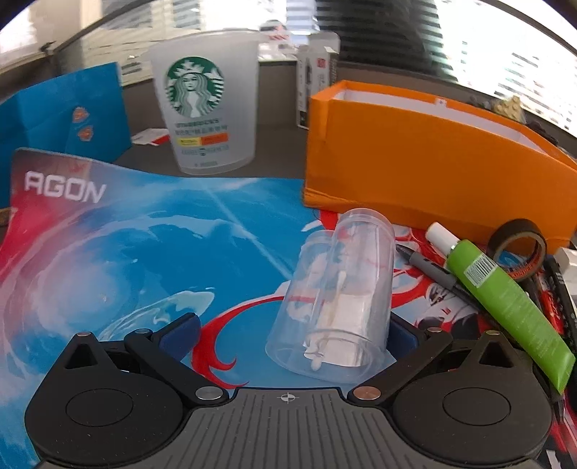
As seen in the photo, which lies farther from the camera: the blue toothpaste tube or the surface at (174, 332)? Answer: The camera can't see the blue toothpaste tube from here.
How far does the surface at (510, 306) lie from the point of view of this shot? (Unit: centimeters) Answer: The distance between the lens and the surface at (510, 306) is 12.9 cm.
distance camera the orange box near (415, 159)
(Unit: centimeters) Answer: The distance between the lens and the orange box near (415, 159) is 18.7 cm.
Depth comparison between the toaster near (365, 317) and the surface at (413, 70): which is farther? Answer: I can't tell, because I don't see any toaster.
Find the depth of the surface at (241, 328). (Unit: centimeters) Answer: The distance from the camera to the surface at (241, 328) is 15.7 cm.
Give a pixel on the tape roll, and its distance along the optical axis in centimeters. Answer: (519, 249), 19.5 cm
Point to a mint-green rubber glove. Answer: I can't answer that: there isn't a mint-green rubber glove in the photo.
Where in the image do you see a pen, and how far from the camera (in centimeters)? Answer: (433, 269), 17.8 cm
